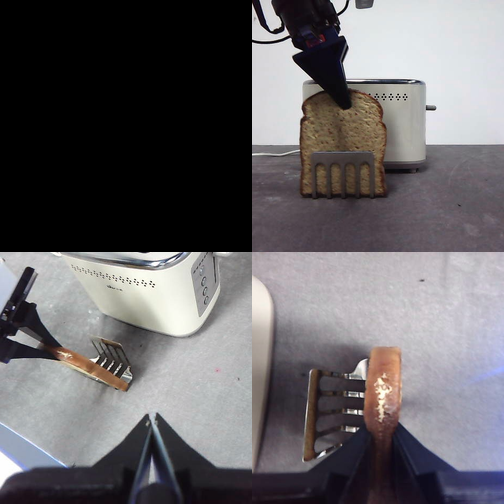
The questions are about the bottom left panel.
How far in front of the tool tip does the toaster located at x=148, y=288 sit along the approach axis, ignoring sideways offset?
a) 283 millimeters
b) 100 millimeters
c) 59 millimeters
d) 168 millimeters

a)

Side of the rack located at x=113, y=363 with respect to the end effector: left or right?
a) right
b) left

b)

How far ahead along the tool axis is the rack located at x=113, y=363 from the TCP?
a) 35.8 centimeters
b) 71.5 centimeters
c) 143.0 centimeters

a)

